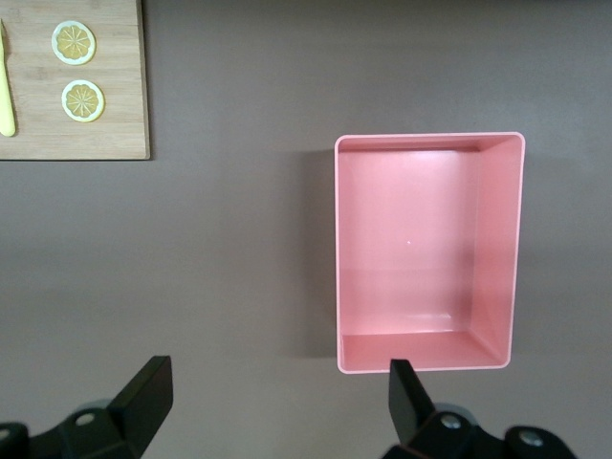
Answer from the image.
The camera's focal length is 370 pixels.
distance camera to the spot at pixel (129, 32) - 519 mm
the spot at pixel (420, 182) camera distance - 570 mm
sensor-to-spot at pixel (195, 97) distance - 547 mm
measured depth of the spot at pixel (574, 287) - 598 mm
the spot at pixel (116, 32) depth estimate - 519 mm
the spot at pixel (588, 235) depth - 585 mm
depth to the spot at pixel (549, 423) - 634 mm
estimated 3D distance, the spot at pixel (129, 32) to the spot at pixel (574, 287) - 786 mm
